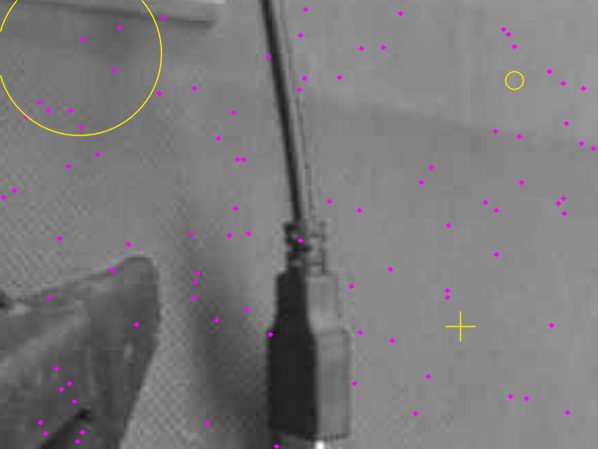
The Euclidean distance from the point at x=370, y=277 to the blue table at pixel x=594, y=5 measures 7.7 cm.
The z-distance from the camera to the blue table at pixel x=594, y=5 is 26.6 cm.
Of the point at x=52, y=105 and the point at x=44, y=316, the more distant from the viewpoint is the point at x=52, y=105.
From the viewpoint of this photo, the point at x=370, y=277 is 23.9 cm away.
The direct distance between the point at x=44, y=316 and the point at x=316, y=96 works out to 13.1 cm.
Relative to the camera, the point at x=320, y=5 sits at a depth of 25.2 cm.
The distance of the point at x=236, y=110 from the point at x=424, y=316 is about 5.1 cm.
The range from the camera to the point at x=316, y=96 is 24.6 cm.
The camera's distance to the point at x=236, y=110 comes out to 24.2 cm.
